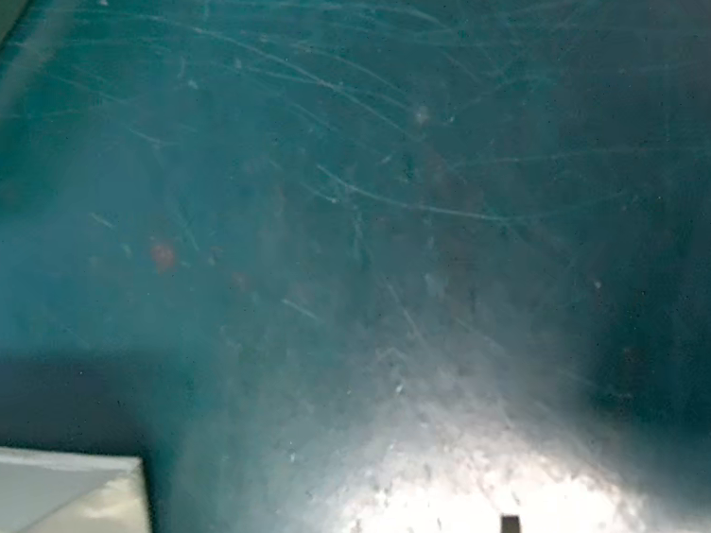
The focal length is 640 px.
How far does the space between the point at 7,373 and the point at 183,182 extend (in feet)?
0.229

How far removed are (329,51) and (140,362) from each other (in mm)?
80

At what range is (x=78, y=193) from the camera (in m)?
0.161

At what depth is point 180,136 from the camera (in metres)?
0.147

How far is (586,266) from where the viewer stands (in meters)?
0.112

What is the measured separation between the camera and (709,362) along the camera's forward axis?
10.4 centimetres

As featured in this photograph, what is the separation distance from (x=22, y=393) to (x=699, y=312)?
0.160 metres

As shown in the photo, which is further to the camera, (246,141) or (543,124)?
(246,141)

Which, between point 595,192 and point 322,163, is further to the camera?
point 322,163

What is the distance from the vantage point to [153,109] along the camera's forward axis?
0.149m

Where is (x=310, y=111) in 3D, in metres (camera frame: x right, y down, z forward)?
(-0.008, -0.029, 0.133)

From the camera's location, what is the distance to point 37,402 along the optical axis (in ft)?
0.580

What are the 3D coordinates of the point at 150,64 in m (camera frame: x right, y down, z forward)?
(-0.042, -0.041, 0.148)

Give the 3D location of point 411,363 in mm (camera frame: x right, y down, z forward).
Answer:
(13, 18, 131)

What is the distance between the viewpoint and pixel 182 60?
0.144 metres

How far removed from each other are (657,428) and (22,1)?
0.160m

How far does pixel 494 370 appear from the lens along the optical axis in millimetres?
123

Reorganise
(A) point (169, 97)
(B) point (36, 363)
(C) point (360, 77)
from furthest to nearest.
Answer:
(B) point (36, 363)
(A) point (169, 97)
(C) point (360, 77)

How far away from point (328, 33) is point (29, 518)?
10.8 cm

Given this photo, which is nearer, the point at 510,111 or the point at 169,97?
the point at 510,111

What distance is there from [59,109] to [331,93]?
68mm

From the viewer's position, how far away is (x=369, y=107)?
12.7 centimetres

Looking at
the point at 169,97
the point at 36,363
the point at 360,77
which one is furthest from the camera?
the point at 36,363
